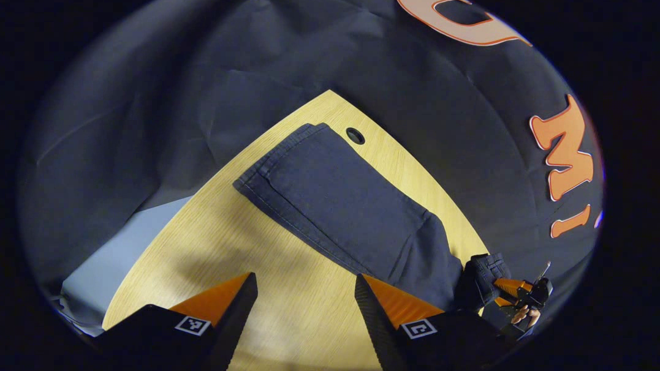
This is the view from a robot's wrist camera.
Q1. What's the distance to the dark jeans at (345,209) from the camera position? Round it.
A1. 0.32 m

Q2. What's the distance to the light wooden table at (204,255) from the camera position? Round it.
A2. 0.18 m

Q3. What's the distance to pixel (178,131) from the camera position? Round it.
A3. 0.48 m

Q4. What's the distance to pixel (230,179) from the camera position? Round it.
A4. 0.24 m

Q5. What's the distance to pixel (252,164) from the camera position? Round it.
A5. 0.27 m

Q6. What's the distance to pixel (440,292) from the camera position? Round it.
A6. 0.34 m

